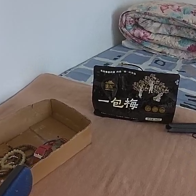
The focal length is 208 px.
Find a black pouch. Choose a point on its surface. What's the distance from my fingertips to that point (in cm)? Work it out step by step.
Where the fingertips would meet: pixel (117, 163), depth ≈ 12.9 cm
Black pouch: pixel (135, 97), depth ≈ 56.9 cm
Forward = object depth − fingertip depth = 56.9 − 12.9 = 44.0 cm
Right of the fingertips ≈ 5.5 cm
Down from the fingertips ≈ -6.2 cm
Distance = √(forward² + right² + down²) = √(44.0² + 5.5² + (-6.2)²) = 44.8 cm
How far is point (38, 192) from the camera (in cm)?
36.7
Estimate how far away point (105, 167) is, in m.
0.440
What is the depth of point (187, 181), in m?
0.412
